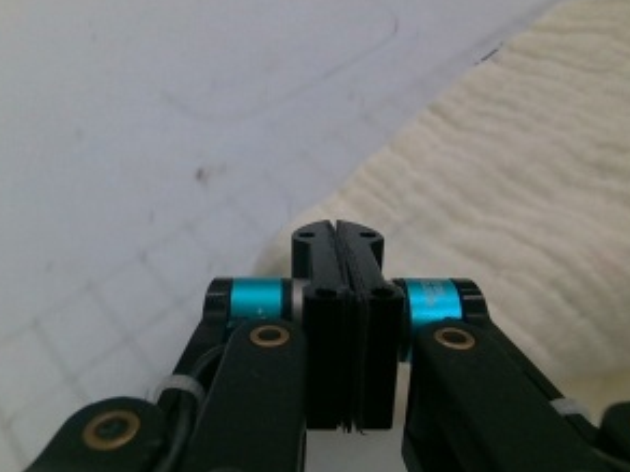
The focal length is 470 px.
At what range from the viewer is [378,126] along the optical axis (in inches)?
8.48

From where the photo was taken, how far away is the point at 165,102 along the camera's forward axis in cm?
20.9

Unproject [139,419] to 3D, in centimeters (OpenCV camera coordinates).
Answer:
(-2.2, 2.3, 5.7)

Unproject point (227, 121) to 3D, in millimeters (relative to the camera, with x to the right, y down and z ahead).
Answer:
(-39, -51, 206)

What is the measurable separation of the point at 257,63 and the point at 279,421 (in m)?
0.21

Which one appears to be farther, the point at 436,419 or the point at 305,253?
the point at 305,253

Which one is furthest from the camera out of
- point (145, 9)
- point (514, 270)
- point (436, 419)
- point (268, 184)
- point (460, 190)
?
point (145, 9)

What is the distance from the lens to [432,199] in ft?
0.50

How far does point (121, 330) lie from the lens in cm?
14.6

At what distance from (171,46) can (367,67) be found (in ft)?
0.33

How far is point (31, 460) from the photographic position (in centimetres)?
12.2

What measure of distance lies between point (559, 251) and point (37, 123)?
200 mm

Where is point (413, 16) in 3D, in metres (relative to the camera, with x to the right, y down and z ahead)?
(0.056, -0.127, 0.273)

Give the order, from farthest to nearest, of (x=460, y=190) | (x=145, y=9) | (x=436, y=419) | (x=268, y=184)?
1. (x=145, y=9)
2. (x=268, y=184)
3. (x=460, y=190)
4. (x=436, y=419)

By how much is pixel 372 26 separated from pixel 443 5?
0.177 ft

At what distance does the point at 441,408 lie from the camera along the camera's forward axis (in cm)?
6.5

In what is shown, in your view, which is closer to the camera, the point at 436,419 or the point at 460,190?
the point at 436,419

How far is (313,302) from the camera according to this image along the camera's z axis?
0.254ft

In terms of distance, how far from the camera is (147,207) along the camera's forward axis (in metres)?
0.17

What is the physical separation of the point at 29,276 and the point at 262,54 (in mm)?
153

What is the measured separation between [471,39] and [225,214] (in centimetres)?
18.0

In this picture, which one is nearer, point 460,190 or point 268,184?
point 460,190

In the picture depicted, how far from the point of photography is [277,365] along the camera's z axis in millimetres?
64
